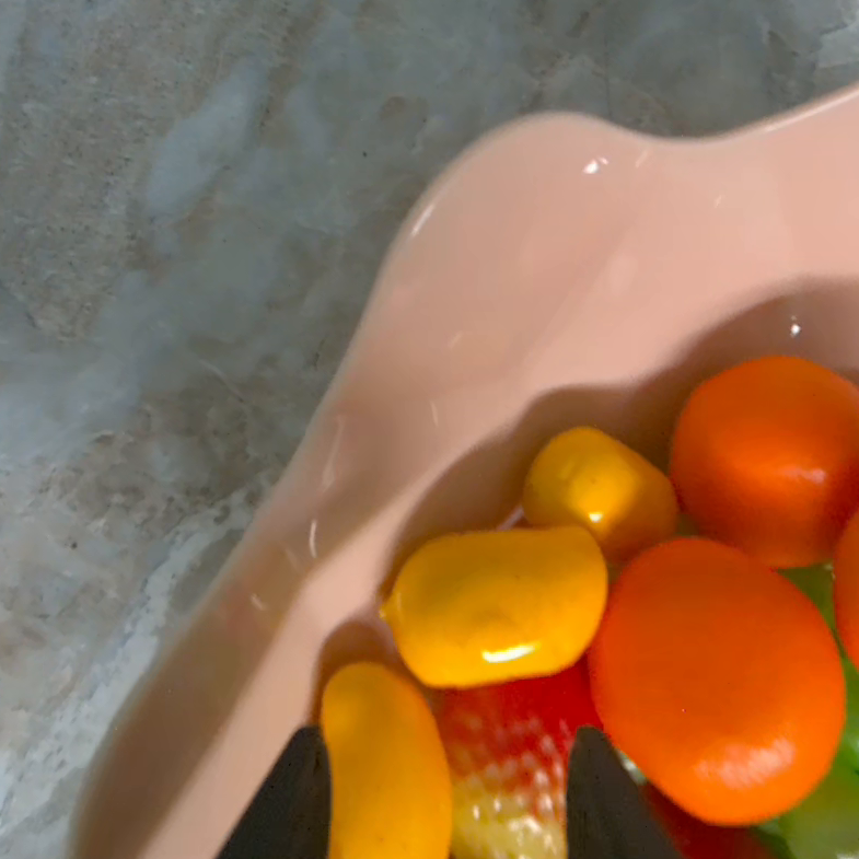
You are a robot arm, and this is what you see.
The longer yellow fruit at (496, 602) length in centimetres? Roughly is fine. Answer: 4
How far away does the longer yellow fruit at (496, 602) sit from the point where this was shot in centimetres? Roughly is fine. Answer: 13
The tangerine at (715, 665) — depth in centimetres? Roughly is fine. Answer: 12
